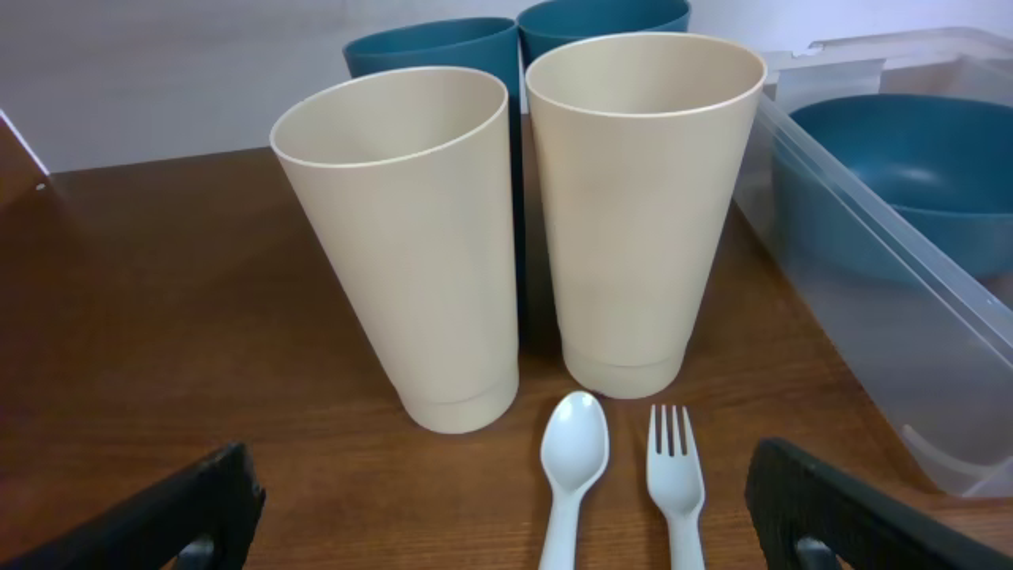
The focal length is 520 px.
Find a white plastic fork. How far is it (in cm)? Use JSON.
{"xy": [676, 477], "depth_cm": 24.1}
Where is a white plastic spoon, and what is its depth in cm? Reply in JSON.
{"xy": [570, 461], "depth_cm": 25.1}
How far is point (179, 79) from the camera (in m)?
0.563
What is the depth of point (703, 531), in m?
0.226
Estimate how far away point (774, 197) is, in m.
0.302
